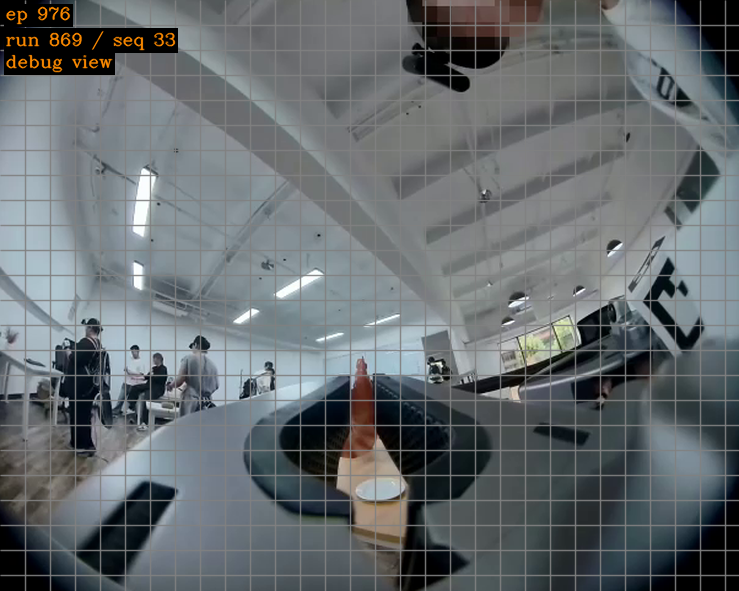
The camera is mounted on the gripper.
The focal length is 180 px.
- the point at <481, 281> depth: 5.84 m
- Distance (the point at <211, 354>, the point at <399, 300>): 6.20 m
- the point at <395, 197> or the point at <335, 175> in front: the point at <335, 175>
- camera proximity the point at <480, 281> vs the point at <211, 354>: the point at <211, 354>
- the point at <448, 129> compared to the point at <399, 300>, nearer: the point at <448, 129>
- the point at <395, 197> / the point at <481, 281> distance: 4.87 m
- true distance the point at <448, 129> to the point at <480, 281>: 5.14 m
